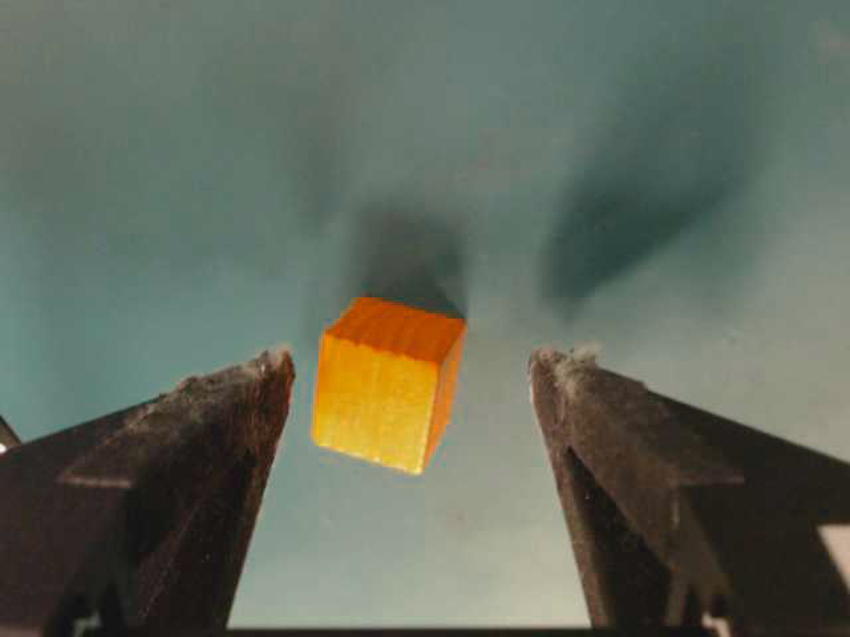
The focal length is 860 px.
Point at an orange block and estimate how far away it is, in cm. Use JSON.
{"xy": [391, 354], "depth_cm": 16.8}
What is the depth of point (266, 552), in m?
0.235
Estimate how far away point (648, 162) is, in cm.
15.7
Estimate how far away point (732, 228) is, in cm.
15.8
